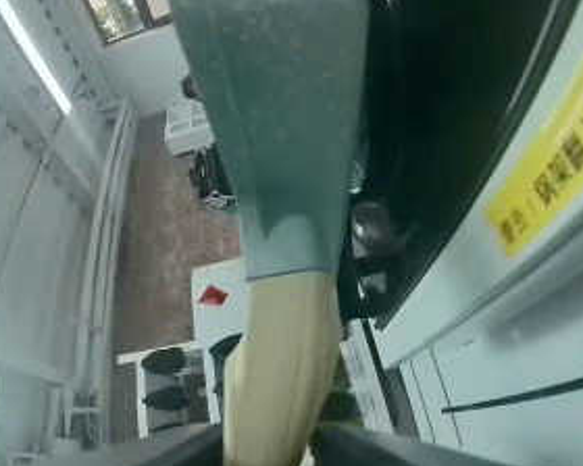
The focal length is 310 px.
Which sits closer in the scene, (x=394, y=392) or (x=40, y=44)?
(x=394, y=392)

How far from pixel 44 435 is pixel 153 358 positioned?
118.3 cm

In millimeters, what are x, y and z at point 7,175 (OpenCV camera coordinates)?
(-2314, -543, 2019)

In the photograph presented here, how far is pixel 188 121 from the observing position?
3.607 m

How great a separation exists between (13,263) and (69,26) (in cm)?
320.9

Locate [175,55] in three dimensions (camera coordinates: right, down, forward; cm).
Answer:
(-149.7, -241.3, 380.6)

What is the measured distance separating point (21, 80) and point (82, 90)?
1.295 metres

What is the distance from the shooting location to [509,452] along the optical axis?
0.170 meters

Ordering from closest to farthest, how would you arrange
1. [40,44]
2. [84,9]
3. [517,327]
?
[517,327], [40,44], [84,9]

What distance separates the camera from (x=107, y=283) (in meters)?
2.580

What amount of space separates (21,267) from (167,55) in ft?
10.609

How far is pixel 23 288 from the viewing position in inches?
76.04

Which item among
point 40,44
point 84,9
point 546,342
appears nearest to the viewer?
point 546,342

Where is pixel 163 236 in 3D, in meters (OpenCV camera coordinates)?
(-1.307, 0.014, 3.055)

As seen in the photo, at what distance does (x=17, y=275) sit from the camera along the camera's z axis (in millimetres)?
1905

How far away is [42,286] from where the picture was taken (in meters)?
2.157

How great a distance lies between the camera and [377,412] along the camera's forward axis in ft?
4.844

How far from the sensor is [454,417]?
0.253 meters

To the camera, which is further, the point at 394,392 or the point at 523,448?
the point at 394,392

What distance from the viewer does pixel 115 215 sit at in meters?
3.119

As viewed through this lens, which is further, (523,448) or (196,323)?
(196,323)

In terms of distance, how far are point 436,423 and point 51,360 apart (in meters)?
2.778

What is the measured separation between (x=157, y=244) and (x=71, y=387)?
1593 millimetres
